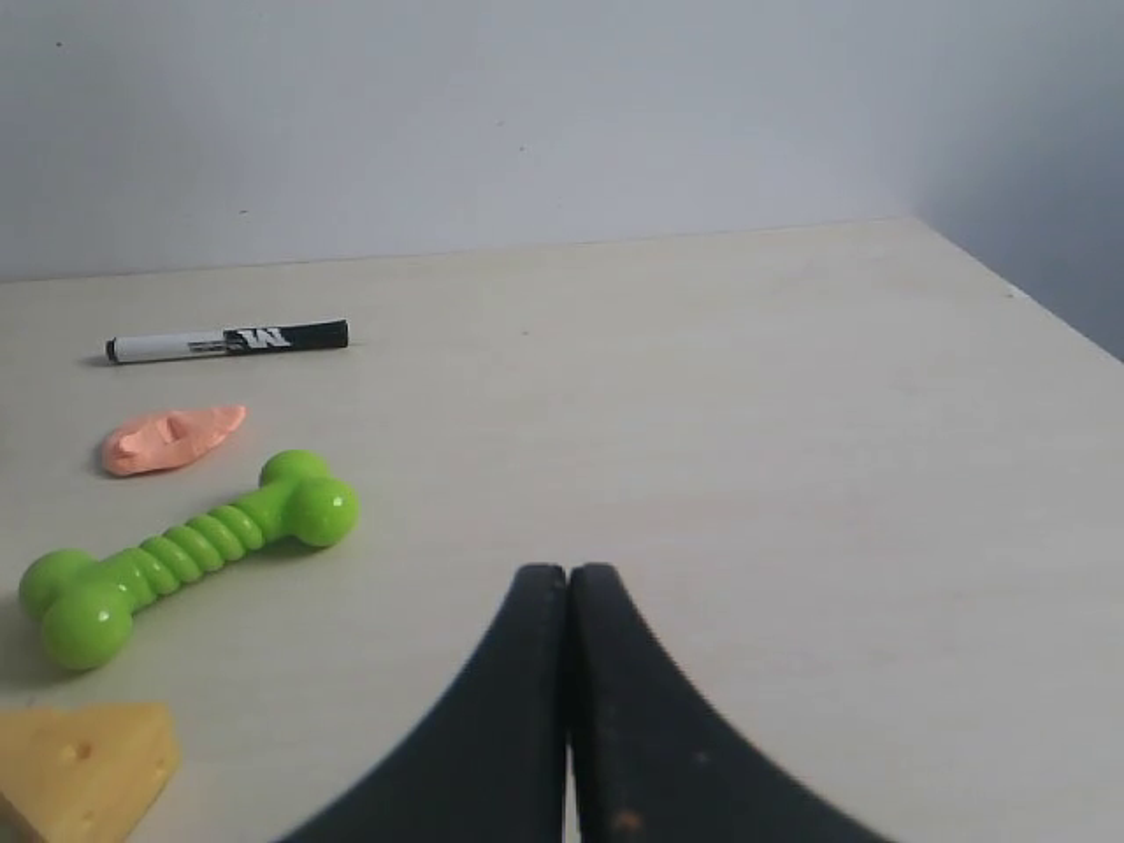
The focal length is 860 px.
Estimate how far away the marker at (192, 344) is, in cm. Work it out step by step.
Actual size ≈ 14.7 cm
Edges: (106, 351), (347, 333)
Size in pixels = √((347 - 106)² + (351 - 333)²) = 242 px
Distance = focal length · actual size / size in pixels = 860 · 14.7 / 242 = 52.2 cm
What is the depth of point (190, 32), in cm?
58.5
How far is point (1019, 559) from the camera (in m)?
0.388
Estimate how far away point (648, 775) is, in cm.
6.9
